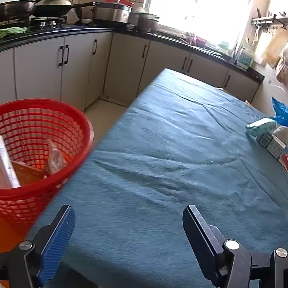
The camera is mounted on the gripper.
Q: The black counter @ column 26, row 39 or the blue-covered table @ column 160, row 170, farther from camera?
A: The black counter.
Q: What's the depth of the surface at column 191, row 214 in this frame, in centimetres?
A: Approx. 9.7 cm.
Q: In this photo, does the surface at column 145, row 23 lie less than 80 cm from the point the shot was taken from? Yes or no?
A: No.
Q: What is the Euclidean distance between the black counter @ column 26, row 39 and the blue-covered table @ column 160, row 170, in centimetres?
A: Approx. 81.2 cm.
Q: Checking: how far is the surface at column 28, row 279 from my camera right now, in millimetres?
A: Approx. 43 mm.
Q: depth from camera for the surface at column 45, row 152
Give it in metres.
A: Approx. 0.323 m.
